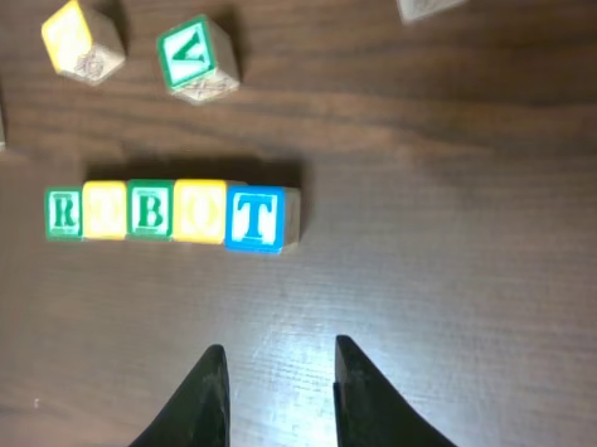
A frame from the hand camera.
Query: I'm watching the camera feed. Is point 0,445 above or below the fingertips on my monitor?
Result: Below.
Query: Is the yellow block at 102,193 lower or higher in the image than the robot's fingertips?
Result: Higher.
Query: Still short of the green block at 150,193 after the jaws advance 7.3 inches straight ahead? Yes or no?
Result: No.
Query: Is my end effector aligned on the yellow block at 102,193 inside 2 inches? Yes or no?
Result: No.
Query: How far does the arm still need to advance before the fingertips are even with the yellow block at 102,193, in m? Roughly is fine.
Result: 0.14 metres.
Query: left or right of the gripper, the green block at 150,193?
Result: Left.
